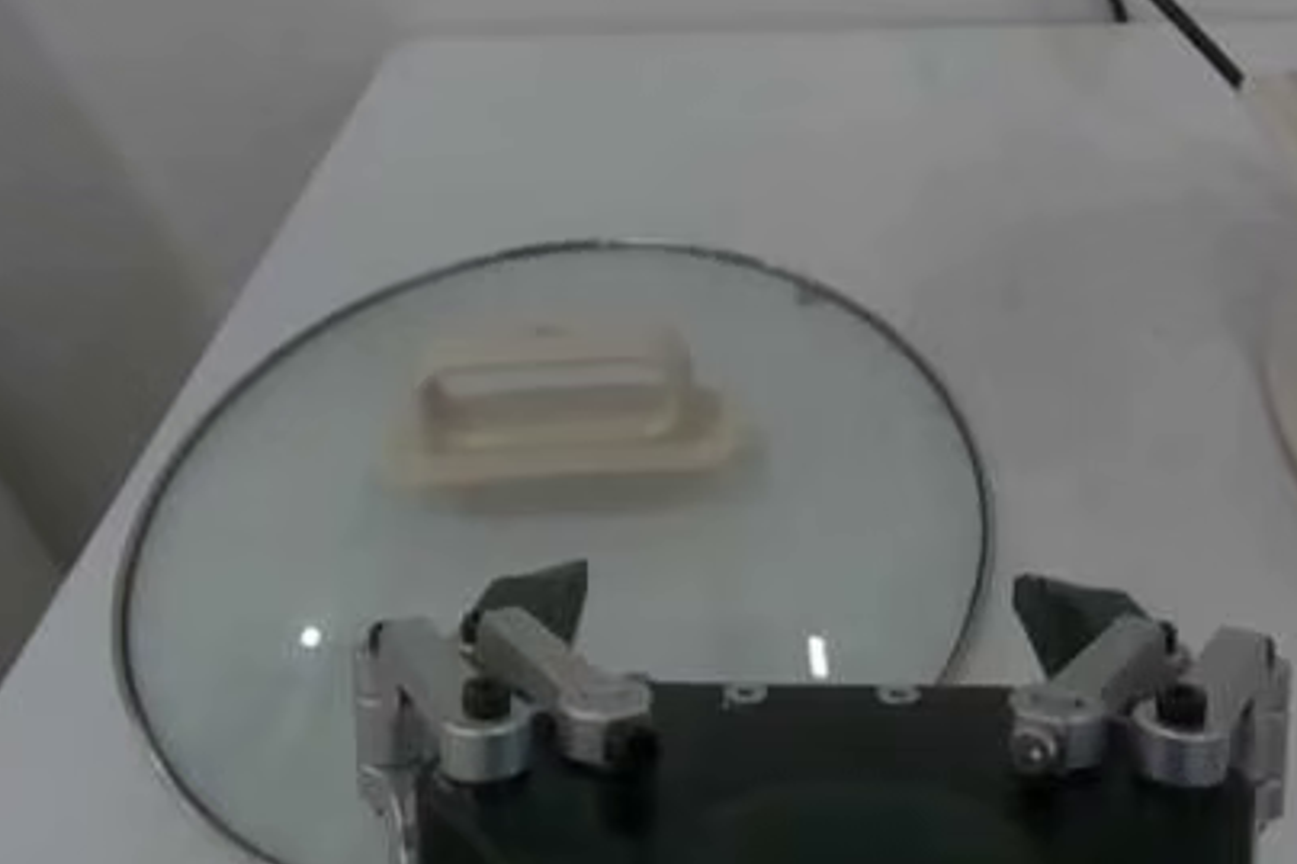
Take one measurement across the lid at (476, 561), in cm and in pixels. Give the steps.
True size ≈ 28.0 cm
Edge pixels: (128, 708), (930, 371)
Size in pixels = √((930 − 128)² + (708 − 371)²) = 870 px
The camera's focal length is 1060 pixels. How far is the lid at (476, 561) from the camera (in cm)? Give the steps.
Distance = focal length × true size / size in pixels = 1060 × 28.0 / 870 = 34.1 cm
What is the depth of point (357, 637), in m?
0.310
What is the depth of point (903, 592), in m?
0.324
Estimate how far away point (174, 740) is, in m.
0.286
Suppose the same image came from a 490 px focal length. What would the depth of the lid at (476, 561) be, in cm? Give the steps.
Distance = focal length × true size / size in pixels = 490 × 28.0 / 870 = 15.8 cm
